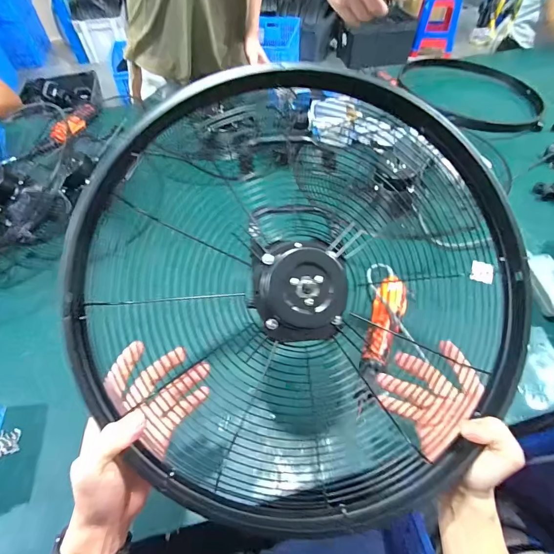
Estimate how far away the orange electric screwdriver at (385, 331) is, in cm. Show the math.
Edges: (395, 275), (374, 374)
True size across the line of sight ≈ 16.5 cm
Size in the image = √((395 − 374)² + (374 − 275)²) = 101 px
Focal length ≈ 340 px
Depth = focal length × true size / size in the image = 340 × 16.5 / 101 = 55.5 cm
